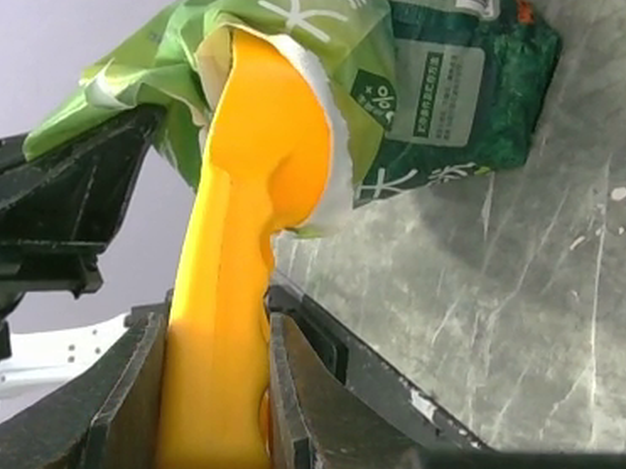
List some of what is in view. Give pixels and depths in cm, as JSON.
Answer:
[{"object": "orange scoop", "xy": [226, 331], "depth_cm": 14.1}]

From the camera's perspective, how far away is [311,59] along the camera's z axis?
0.231 metres

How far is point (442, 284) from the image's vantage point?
391 millimetres

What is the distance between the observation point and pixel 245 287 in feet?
0.499

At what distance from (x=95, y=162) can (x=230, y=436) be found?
0.718ft

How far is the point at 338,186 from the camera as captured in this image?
220 mm

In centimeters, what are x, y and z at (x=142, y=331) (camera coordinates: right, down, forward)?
(-3.2, 1.8, 12.2)

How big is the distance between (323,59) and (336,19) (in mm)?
20

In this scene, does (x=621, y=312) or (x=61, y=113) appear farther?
(x=61, y=113)

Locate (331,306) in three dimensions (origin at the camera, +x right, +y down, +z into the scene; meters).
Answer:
(0.014, 0.060, 0.559)

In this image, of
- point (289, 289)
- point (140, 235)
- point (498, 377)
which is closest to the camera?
point (498, 377)

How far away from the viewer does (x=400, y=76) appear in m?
0.303

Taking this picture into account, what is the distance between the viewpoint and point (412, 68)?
0.989ft

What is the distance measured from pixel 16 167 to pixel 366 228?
0.871ft

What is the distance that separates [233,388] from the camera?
0.130m

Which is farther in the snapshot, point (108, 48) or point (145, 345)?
point (108, 48)

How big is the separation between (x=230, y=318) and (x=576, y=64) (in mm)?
216

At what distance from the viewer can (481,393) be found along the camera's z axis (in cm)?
35.0
